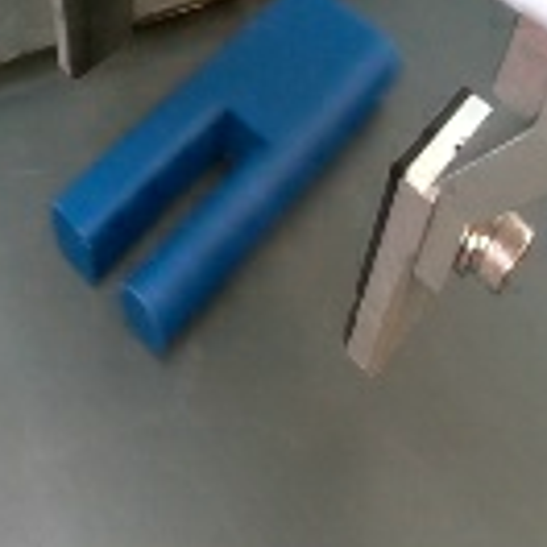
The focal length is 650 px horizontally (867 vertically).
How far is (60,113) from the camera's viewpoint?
0.624ft

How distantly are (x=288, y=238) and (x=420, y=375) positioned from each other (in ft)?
0.142

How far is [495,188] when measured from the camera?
0.104m

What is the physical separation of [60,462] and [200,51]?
113 mm

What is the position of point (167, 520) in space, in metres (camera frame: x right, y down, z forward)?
(-0.023, 0.040, 0.137)

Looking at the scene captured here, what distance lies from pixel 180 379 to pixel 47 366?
0.105ft

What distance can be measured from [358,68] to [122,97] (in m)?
0.070

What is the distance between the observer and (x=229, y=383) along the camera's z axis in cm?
15.5

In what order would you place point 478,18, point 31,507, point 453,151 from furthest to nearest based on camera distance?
point 478,18 > point 31,507 > point 453,151

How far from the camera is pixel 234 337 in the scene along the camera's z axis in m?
0.161

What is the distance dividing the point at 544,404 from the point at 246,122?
0.090 metres

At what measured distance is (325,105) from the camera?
0.182 meters

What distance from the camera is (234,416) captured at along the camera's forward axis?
5.93 inches

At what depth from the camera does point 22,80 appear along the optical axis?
0.639 feet

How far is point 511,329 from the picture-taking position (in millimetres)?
172

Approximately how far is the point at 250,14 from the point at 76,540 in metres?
0.144

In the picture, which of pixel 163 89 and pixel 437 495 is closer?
pixel 437 495

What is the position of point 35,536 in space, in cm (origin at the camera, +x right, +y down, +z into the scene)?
(-5.1, 4.2, 13.1)

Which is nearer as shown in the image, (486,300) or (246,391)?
(246,391)

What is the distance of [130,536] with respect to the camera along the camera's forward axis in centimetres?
13.4

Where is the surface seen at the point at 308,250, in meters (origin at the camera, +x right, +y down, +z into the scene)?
(0.009, -0.004, 0.176)

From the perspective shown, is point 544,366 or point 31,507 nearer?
point 31,507

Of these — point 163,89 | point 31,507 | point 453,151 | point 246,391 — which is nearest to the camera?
point 453,151
